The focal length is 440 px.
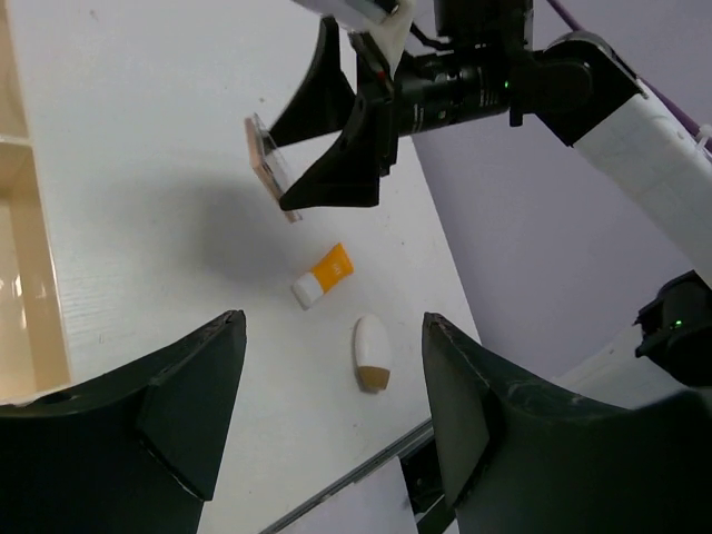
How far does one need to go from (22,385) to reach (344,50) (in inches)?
22.87

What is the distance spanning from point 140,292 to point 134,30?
11.48 inches

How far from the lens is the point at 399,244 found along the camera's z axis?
72.1 centimetres

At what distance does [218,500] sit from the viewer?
0.378 metres

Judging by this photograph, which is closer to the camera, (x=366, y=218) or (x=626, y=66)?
(x=626, y=66)

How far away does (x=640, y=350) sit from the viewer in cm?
38.7

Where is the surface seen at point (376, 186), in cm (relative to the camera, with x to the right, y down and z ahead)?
(2.3, -6.6, 34.1)

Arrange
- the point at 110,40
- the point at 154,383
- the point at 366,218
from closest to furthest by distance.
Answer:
the point at 154,383 < the point at 110,40 < the point at 366,218

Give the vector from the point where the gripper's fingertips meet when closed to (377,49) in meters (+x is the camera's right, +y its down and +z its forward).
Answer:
(0.026, -0.166, 0.142)

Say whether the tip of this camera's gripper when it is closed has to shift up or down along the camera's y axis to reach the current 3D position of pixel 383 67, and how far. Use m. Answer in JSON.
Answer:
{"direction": "up", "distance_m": 0.151}

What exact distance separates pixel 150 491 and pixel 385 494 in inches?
19.78

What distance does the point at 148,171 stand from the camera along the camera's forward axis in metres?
0.426

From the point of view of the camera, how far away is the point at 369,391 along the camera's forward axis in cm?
55.9

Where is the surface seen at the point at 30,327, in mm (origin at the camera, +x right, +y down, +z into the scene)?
(-227, 40, 309)

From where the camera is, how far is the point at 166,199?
431mm

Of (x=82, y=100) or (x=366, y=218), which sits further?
(x=366, y=218)

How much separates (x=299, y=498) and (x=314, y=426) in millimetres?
73

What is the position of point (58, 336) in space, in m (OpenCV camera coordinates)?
(-0.183, 0.041, 0.274)

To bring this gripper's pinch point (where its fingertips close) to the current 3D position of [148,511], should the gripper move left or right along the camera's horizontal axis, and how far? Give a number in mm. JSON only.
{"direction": "left", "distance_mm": 32}

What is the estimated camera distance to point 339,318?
1.843 feet

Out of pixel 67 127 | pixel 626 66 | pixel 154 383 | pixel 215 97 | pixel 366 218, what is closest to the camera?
pixel 154 383

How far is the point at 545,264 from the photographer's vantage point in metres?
0.792

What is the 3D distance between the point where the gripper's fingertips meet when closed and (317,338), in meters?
0.379

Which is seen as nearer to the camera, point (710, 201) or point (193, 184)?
point (710, 201)

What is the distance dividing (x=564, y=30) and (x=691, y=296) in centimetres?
56.8

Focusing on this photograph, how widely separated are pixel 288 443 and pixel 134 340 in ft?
0.613

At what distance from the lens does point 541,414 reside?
6.4 cm
